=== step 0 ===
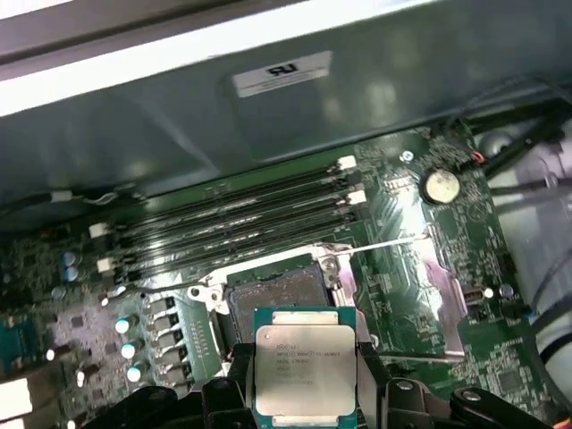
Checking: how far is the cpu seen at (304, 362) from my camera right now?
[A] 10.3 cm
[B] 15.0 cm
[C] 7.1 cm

[B]

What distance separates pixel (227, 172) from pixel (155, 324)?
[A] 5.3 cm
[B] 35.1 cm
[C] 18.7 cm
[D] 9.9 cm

[D]

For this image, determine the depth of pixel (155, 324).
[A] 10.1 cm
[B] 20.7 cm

[B]

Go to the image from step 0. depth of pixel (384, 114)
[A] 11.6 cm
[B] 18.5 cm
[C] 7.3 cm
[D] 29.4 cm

[B]

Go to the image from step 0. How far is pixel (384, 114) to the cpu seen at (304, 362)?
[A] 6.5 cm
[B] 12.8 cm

[B]

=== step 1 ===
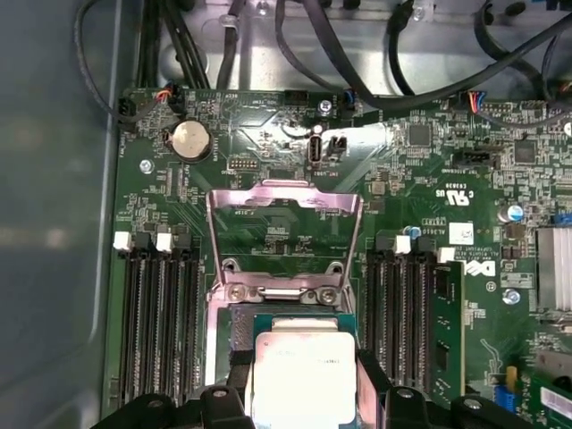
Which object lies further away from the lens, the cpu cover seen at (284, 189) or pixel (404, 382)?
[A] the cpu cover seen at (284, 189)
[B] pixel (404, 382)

[B]

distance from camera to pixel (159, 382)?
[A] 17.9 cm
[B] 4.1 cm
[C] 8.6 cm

[A]

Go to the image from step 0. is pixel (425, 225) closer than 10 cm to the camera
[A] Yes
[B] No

[B]

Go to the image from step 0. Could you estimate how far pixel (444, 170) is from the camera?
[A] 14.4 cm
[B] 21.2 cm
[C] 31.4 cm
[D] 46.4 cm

[B]

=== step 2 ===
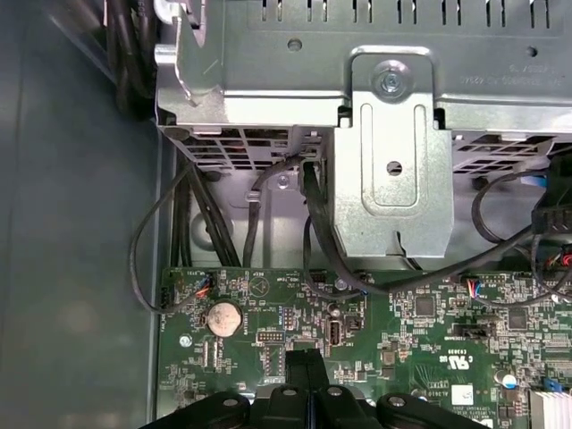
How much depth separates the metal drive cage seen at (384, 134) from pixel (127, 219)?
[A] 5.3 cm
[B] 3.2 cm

[B]

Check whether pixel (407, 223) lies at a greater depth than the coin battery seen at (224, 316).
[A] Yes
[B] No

[B]

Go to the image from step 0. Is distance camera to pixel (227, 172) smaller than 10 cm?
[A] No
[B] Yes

[A]

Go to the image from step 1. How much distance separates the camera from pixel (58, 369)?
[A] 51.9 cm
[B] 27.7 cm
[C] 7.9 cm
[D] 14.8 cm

[D]

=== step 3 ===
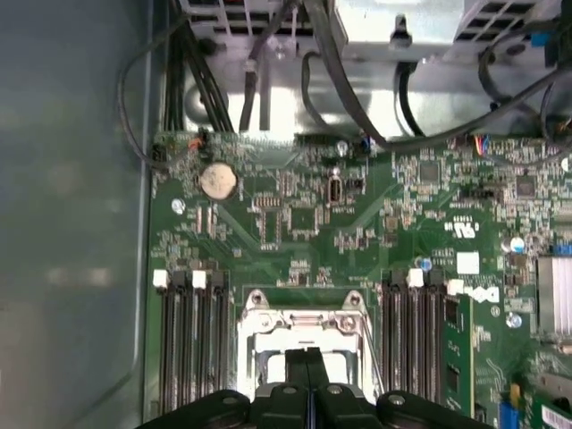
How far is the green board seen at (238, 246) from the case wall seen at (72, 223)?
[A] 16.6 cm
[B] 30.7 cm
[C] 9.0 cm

[C]

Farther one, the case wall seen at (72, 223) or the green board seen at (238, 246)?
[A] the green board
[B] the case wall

[A]

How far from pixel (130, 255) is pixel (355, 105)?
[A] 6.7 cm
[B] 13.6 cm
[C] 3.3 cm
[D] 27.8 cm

[B]

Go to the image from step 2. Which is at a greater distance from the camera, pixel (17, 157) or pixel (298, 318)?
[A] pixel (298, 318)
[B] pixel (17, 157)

[A]

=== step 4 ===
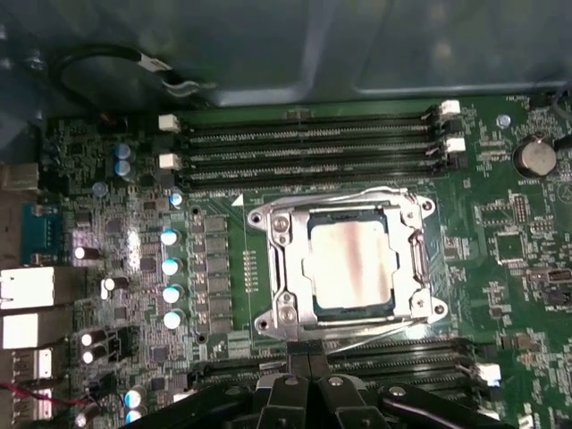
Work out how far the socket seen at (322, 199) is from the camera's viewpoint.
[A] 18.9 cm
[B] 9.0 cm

[A]

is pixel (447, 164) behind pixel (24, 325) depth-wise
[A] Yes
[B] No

[A]

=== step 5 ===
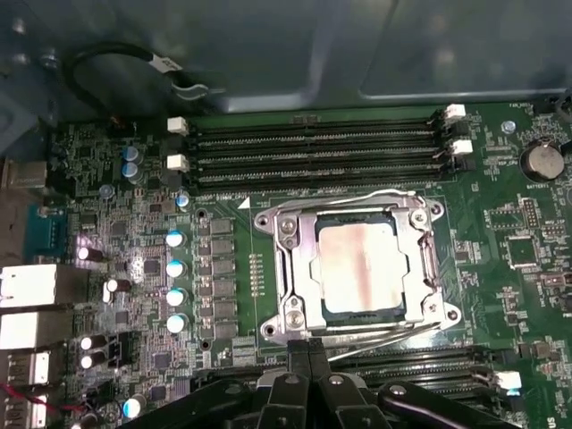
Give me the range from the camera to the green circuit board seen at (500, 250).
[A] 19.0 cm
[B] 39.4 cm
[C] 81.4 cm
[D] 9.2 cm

[A]

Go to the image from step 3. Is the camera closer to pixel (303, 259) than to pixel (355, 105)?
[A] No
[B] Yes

[A]

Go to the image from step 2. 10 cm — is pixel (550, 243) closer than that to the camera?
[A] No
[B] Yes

[A]

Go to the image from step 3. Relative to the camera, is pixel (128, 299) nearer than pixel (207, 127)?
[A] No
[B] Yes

[B]

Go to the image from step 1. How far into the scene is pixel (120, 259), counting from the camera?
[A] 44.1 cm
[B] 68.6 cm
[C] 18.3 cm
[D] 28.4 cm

[C]

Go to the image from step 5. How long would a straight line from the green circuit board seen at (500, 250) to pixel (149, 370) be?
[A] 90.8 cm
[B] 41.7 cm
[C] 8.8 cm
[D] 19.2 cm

[D]

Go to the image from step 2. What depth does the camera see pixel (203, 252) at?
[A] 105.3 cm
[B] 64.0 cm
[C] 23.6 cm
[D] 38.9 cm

[C]

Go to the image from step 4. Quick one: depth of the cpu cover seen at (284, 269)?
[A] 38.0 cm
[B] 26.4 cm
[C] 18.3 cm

[C]

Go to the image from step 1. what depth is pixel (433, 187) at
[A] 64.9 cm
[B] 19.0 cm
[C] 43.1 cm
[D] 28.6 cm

[B]

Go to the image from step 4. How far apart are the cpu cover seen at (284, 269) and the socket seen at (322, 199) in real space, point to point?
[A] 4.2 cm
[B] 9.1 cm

[A]

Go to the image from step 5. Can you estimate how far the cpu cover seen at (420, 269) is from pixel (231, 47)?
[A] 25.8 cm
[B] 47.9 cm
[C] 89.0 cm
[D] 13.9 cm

[D]

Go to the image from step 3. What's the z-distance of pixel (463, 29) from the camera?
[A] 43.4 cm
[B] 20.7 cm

[B]

